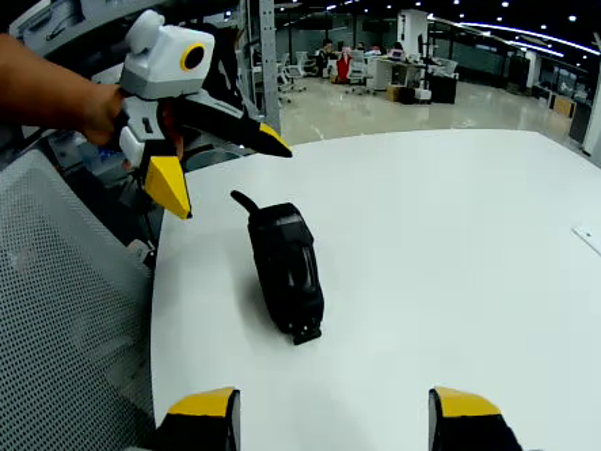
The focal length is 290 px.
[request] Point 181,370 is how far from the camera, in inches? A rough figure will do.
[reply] 8 in
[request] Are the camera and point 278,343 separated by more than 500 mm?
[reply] No
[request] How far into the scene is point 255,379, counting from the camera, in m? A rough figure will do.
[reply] 0.20 m
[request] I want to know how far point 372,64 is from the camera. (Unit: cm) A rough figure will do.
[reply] 430 cm
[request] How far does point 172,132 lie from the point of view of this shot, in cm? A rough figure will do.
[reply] 25 cm
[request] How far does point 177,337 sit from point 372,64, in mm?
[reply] 5159 mm
